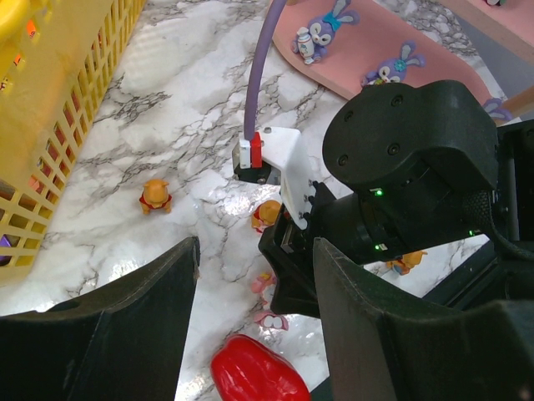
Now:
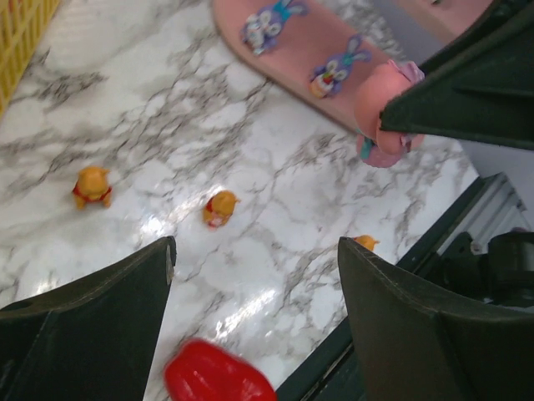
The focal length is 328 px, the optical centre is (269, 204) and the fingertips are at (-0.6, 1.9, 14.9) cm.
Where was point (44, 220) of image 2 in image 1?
[118, 223]
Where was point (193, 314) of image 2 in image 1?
[240, 312]
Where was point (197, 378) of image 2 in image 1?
[238, 371]
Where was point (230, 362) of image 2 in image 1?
[268, 359]
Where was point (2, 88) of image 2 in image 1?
[87, 114]
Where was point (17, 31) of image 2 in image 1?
[98, 66]
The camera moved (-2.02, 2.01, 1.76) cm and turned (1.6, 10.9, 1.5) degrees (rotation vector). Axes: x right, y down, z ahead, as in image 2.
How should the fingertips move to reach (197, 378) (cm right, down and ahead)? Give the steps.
Same point in image 1: (238, 371)
Lens distortion: small
Without the rotation = (238, 371) rotated by (-1.6, -10.9, -1.5) degrees = (177, 391)
Parallax in x = 177 - 197 = -20 px
Pixels from centre = 177 - 269 = -92 px
Depth = (focal length * move right - pixels from centre * move ahead) / parallax = (328 * (-2.02) - (-92) * 1.76) / (-20) = (-662.56 - (-161.92)) / (-20) = -500.64 / (-20) = 25.0 cm
Right of the camera = (x - centre x) * depth / focal length = (197 - 269) * 25.0 / 328 = -5.5 cm
Down from the camera = (y - centre y) * depth / focal length = (378 - 204) * 25.0 / 328 = 13.3 cm
Offset = (right, down, depth) - fingertips = (-5.5, 13.3, 25.0) - (-0.6, 1.9, 14.9) = (-4.9, 11.4, 10.1) cm
Between the fingers? no
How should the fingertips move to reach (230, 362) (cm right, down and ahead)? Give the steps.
Same point in image 1: (268, 359)
Lens distortion: small
Without the rotation = (268, 359) rotated by (-1.6, -10.9, -1.5) degrees = (209, 374)
Parallax in x = 209 - 230 = -21 px
Pixels from centre = 209 - 269 = -60 px
Depth = (focal length * move right - pixels from centre * move ahead) / parallax = (328 * (-2.02) - (-60) * 1.76) / (-21) = (-662.56 - (-105.6)) / (-21) = -556.96 / (-21) = 26.5 cm
Right of the camera = (x - centre x) * depth / focal length = (230 - 269) * 26.5 / 328 = -3.2 cm
Down from the camera = (y - centre y) * depth / focal length = (362 - 204) * 26.5 / 328 = 12.8 cm
Offset = (right, down, depth) - fingertips = (-3.2, 12.8, 26.5) - (-0.6, 1.9, 14.9) = (-2.6, 10.9, 11.6) cm
Between the fingers? no
